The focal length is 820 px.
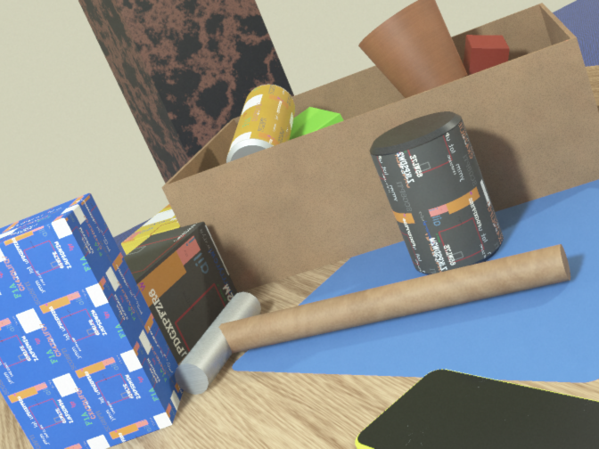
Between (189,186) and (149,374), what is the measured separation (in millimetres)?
224

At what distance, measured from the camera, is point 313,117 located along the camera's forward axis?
2.818 ft

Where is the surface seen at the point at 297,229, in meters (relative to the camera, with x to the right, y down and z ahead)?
(-0.002, 0.004, 0.742)

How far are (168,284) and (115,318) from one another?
5.24 inches

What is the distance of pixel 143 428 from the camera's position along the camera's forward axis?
57.7 centimetres

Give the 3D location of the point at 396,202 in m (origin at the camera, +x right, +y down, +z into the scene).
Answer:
(0.073, -0.017, 0.616)

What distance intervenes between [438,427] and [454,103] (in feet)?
1.077

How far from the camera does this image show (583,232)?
595mm

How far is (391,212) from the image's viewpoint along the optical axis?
28.38 inches

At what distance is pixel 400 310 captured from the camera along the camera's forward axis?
1.880 ft

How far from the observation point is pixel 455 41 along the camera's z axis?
90.7 centimetres

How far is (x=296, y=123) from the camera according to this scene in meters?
0.869

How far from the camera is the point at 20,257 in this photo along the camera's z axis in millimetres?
540

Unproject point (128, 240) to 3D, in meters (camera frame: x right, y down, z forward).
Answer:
(-0.176, 0.017, 0.851)

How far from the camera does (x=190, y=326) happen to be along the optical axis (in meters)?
0.696

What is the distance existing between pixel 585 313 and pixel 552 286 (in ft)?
0.164

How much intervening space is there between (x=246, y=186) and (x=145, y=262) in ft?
0.376
